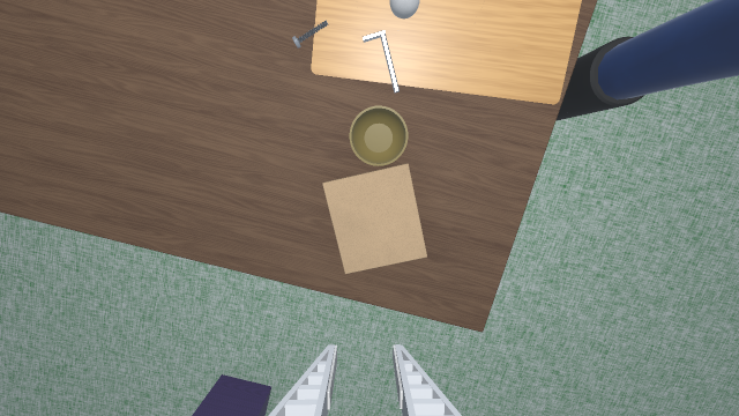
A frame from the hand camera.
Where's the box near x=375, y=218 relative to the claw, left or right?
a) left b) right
b
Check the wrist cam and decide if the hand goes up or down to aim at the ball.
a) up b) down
a
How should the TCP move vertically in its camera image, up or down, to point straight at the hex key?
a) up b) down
a
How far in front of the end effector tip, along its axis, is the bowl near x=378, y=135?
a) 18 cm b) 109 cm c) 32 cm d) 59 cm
c
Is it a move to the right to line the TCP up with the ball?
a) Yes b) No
a
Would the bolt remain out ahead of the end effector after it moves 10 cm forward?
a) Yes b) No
a
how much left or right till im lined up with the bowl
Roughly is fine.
Right by 2 cm
